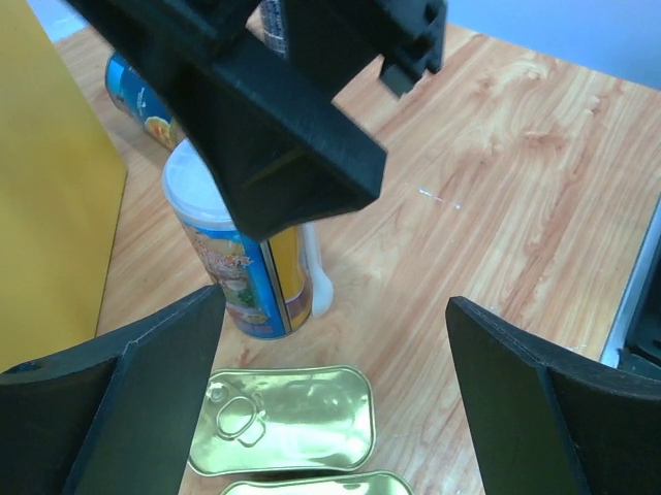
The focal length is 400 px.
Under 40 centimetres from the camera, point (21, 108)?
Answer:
Yep.
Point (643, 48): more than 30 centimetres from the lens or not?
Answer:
Yep.
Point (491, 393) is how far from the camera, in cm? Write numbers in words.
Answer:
Eleven centimetres.
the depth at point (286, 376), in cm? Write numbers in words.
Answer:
Twenty-three centimetres.
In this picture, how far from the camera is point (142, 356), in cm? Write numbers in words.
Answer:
Nine centimetres.
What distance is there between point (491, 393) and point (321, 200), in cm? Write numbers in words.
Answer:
Seven centimetres.
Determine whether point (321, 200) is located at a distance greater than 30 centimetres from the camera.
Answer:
Nope.
